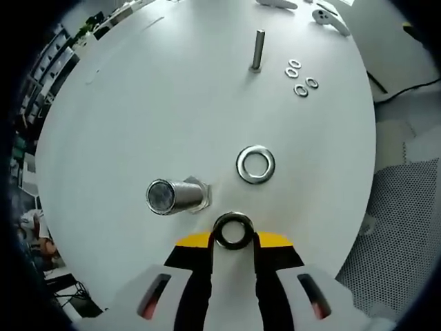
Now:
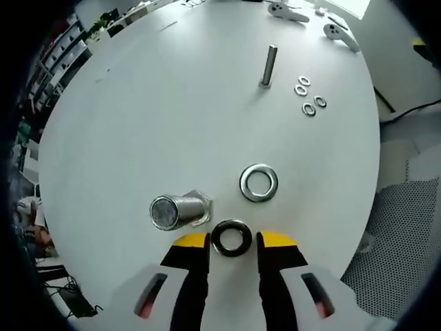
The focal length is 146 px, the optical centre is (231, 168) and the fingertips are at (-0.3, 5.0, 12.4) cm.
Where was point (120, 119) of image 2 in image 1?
[112, 117]
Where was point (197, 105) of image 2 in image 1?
[188, 94]
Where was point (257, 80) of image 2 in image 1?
[246, 65]
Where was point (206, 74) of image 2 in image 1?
[196, 64]
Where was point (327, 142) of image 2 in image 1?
[321, 121]
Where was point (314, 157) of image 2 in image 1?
[309, 137]
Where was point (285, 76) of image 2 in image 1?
[275, 60]
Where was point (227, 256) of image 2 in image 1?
[229, 250]
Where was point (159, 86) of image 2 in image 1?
[150, 81]
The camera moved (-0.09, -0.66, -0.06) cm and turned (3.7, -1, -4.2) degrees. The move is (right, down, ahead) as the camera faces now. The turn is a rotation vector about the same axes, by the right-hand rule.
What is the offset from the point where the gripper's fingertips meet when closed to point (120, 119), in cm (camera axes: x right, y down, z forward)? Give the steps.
Match in image 1: (112, 117)
Lens distortion: too large to triangulate
Depth by eye ~ 15.7 cm
Right of the camera ~ -16.1 cm
Down from the camera ~ -7.0 cm
Offset = (right, down, depth) - fingertips = (-16.1, -7.0, 15.7) - (-0.3, 5.0, 12.4) = (-15.8, -12.0, 3.3) cm
Would the fingertips close on that exact spot? no
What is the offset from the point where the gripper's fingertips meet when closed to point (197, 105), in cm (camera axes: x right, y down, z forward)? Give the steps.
Match in image 1: (188, 94)
Lens distortion: too large to triangulate
Depth by eye ~ 15.5 cm
Right of the camera ~ -4.0 cm
Down from the camera ~ -7.3 cm
Offset = (right, down, depth) - fingertips = (-4.0, -7.3, 15.5) - (-0.3, 5.0, 12.4) = (-3.7, -12.3, 3.1) cm
Would the fingertips close on that exact spot? no
